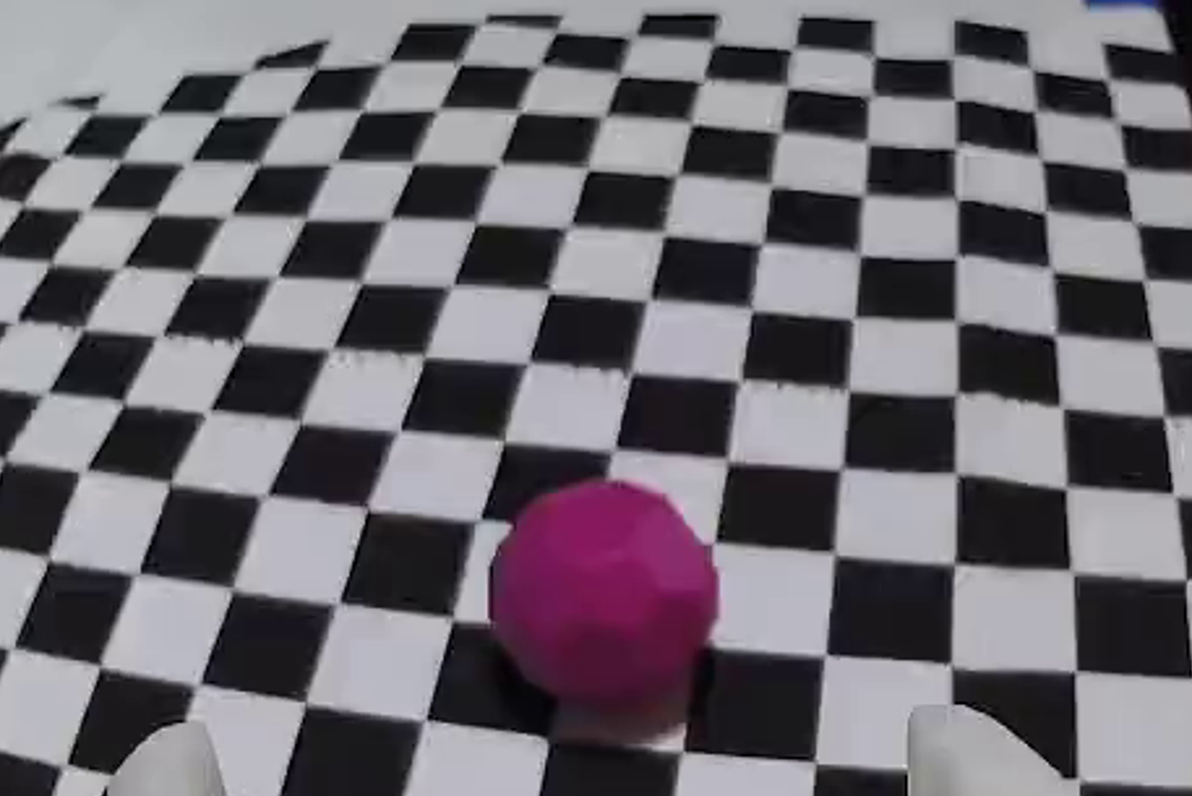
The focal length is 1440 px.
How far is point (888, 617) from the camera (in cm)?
22.9
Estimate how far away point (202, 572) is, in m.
0.228
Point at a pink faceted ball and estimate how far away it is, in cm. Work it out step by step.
Location: (606, 580)
Edge pixels: (502, 543), (703, 643)
Span in the image = √((703 − 502)² + (643 − 543)²) = 225 px
Physical span ≈ 3.2 cm
Depth = focal length × physical span ÷ span in the image = 1440 × 3.2 ÷ 225 = 20.5 cm
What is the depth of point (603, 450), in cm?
25.0
